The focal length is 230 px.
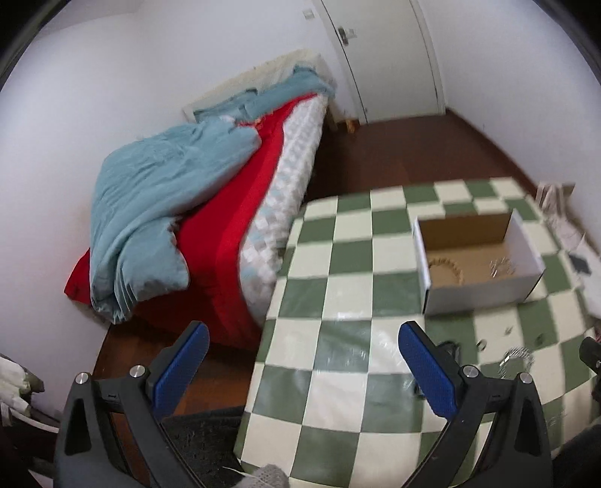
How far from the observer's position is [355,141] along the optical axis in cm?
176.7

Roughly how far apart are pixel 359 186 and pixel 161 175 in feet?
3.45

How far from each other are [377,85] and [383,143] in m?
0.73

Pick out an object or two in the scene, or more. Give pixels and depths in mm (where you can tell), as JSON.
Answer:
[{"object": "red sheet", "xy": [225, 232], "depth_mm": 500}, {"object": "box", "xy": [485, 288], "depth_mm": 212}, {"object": "silver bracelet", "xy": [517, 359]}, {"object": "gold bracelet", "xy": [446, 268]}]

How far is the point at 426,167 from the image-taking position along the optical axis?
3.963 ft

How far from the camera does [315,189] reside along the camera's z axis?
144.0 cm

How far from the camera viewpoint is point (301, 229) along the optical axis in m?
0.49

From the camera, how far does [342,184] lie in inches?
53.81

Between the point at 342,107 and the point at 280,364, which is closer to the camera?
the point at 280,364

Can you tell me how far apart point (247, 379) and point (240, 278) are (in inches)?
20.33

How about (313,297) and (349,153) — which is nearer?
(313,297)

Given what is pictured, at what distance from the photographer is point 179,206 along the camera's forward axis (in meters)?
0.58

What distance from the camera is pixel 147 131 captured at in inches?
68.72

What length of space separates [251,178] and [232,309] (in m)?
0.40

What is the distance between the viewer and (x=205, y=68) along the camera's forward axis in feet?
5.32

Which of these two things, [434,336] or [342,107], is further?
[342,107]

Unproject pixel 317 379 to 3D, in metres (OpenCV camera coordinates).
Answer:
(0.020, 0.166, 0.276)

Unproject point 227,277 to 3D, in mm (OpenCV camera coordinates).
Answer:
(-155, 48, 457)
